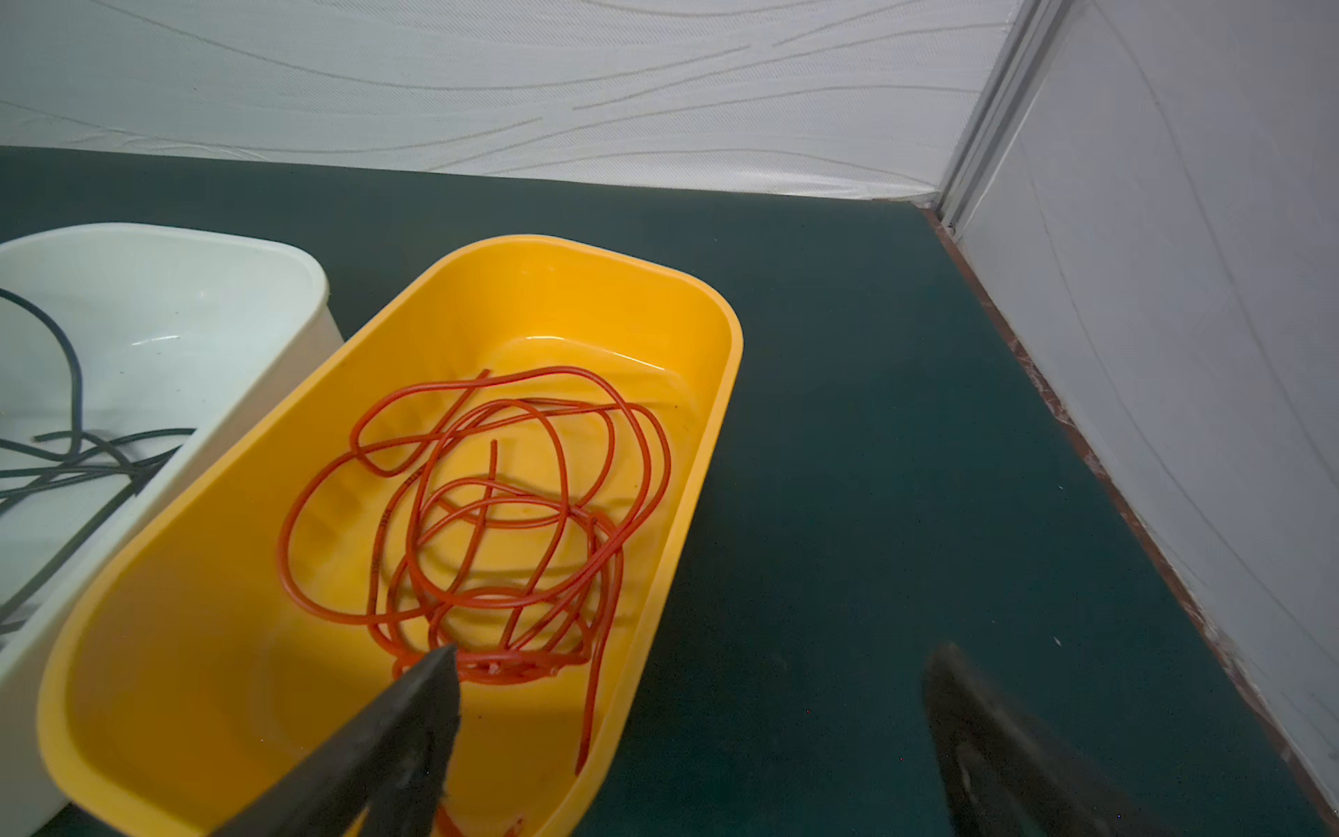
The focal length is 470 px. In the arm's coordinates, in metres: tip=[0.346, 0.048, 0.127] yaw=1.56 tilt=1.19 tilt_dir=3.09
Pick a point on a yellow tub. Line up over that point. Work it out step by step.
Yellow tub: pixel (197, 687)
Where the gripper would land: (662, 755)
Gap right in the image ≈ -0.156 m
Gap up in the image ≈ 0.014 m
Image right, in the arm's axes = (cos(yaw), sin(yaw)) = (cos(1.56), sin(1.56)) = (0.011, 1.000)
Image up, in the arm's axes = (-sin(yaw), cos(yaw)) = (-1.000, 0.011)
Move = gap right × image right + gap up × image up = -0.156 × (0.011, 1.000) + 0.014 × (-1.000, 0.011) = (-0.016, -0.156) m
Target = tip + move = (0.346, 0.048) + (-0.016, -0.156) = (0.330, -0.108) m
Distance to move = √((-0.016)² + (-0.156)²) = 0.157 m
Lined up before the move (within 0.02 m)? 0.157 ≥ 0.02, so no
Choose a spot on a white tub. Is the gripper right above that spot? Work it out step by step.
White tub: pixel (197, 323)
Where the gripper would land: (662, 755)
Gap right in the image ≈ -0.271 m
Gap up in the image ≈ 0.187 m
Image right, in the arm's axes = (cos(yaw), sin(yaw)) = (cos(1.56), sin(1.56)) = (0.011, 1.000)
Image up, in the arm's axes = (-sin(yaw), cos(yaw)) = (-1.000, 0.011)
Move = gap right × image right + gap up × image up = -0.271 × (0.011, 1.000) + 0.187 × (-1.000, 0.011) = (-0.190, -0.269) m
Target = tip + move = (0.346, 0.048) + (-0.190, -0.269) = (0.156, -0.221) m
Distance to move = √((-0.190)² + (-0.269)²) = 0.329 m
Lined up (within 0.02 m)? 0.329 ≥ 0.02, so no
